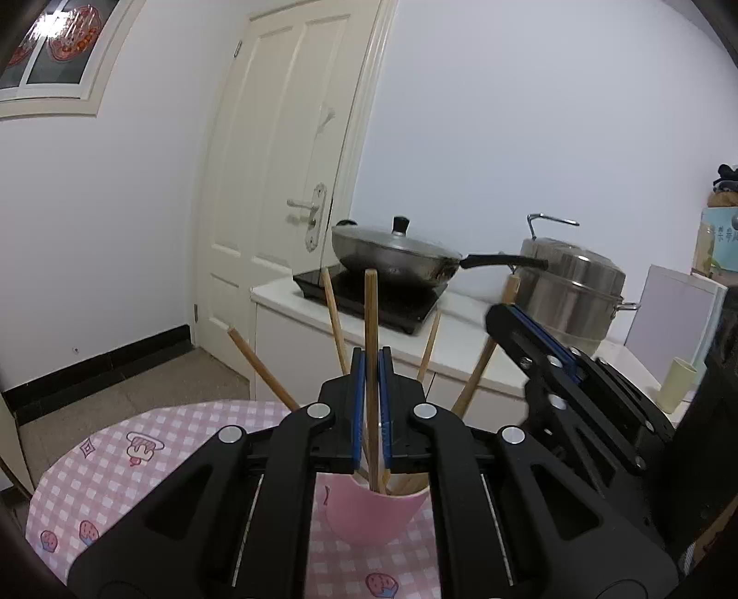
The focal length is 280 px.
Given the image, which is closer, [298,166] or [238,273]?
[298,166]

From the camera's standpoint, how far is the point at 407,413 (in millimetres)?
82

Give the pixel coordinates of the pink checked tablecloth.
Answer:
(152, 461)

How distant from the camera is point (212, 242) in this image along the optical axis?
1.28 metres

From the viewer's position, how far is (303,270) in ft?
3.58

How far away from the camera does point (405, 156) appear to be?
0.86 meters

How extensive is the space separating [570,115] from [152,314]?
207.5 centimetres

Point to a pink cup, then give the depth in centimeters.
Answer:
(369, 515), 15.9 centimeters

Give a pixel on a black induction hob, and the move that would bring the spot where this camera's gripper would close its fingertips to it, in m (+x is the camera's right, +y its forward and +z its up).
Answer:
[406,308], offset (0.065, 0.404, -0.010)

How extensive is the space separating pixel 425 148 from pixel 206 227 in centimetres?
112.5

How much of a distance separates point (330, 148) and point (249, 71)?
0.74 meters

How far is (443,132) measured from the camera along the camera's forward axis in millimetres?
803

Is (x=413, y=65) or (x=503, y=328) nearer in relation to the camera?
(x=503, y=328)

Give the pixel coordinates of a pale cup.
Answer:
[679, 383]

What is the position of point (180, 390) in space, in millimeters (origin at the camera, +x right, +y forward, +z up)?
(-938, 1104, -523)

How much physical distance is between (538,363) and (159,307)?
1.72 metres

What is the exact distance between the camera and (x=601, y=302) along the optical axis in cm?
42.8

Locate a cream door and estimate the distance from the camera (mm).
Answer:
(286, 175), 1042 mm

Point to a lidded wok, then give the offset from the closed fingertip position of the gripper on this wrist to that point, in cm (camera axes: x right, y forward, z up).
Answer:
[396, 254], offset (4.9, 41.9, 9.3)

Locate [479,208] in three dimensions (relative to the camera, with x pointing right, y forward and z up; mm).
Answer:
(328, 812, 234)

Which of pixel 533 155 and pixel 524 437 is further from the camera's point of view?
pixel 533 155

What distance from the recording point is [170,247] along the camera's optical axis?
49.73 inches

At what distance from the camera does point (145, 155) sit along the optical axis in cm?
94.1
